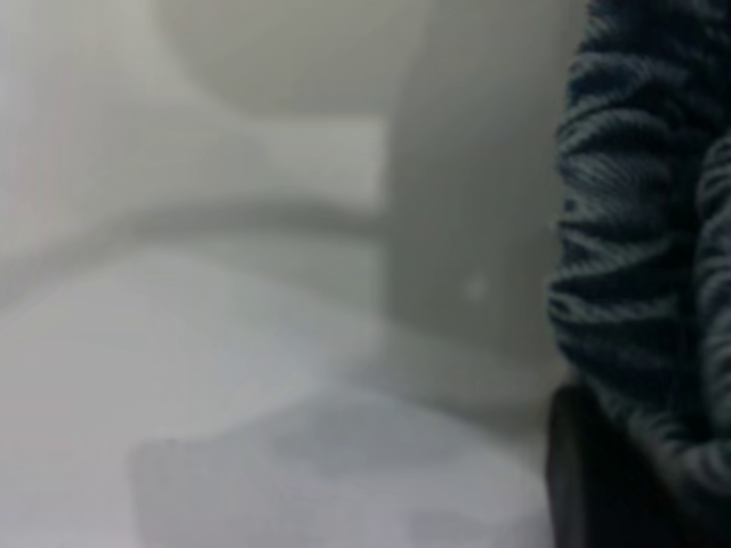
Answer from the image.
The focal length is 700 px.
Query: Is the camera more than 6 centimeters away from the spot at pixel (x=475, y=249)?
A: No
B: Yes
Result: B
